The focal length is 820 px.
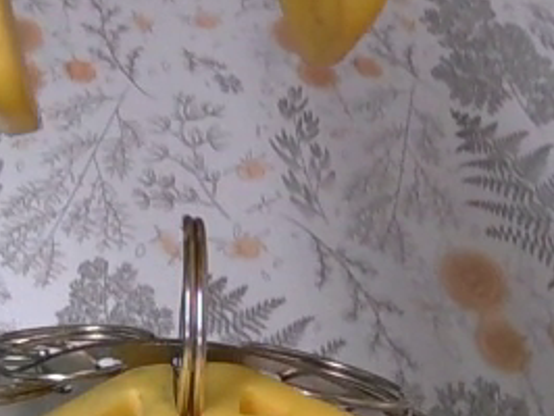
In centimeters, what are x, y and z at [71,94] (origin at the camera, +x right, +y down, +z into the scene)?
(-13.2, -7.2, 50.8)

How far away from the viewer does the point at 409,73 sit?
589mm

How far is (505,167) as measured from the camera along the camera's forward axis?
55.1 centimetres

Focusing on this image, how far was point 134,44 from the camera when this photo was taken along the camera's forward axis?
549 mm

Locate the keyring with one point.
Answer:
[192, 298]

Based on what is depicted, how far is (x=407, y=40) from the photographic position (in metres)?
0.613

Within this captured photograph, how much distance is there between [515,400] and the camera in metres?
0.448

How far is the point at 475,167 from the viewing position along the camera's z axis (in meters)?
0.545

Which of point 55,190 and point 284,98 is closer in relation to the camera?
point 55,190

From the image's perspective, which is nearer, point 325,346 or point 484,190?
point 325,346

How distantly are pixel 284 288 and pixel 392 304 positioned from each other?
6.0cm

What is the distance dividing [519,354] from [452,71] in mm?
222

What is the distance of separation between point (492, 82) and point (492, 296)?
187mm

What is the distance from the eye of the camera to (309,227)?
1.597 feet

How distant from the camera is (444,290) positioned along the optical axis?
18.94 inches

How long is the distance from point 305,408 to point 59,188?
1.321 ft

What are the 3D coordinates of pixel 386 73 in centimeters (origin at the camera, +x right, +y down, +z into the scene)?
(7.7, -9.6, 58.4)

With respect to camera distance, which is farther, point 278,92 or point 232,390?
point 278,92
